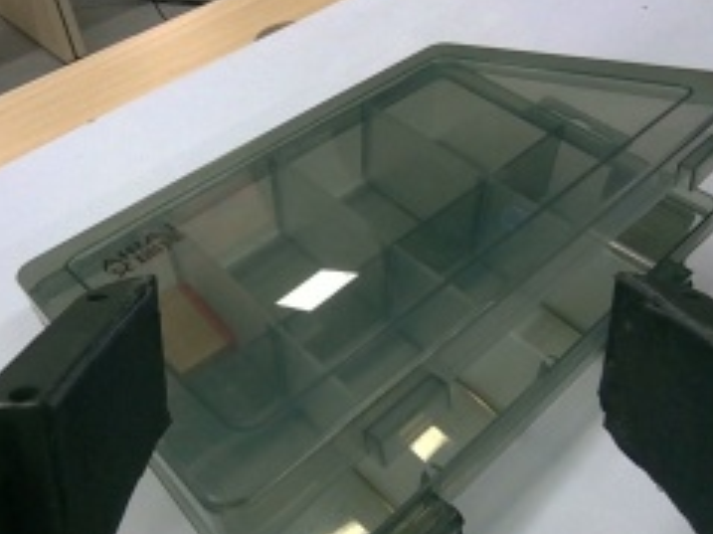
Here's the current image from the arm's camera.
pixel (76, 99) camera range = 38.7cm
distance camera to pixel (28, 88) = 39.5cm
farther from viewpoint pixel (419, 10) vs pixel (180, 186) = pixel (419, 10)
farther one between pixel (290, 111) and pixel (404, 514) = pixel (290, 111)
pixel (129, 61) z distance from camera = 41.6cm
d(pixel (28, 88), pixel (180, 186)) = 23.2cm
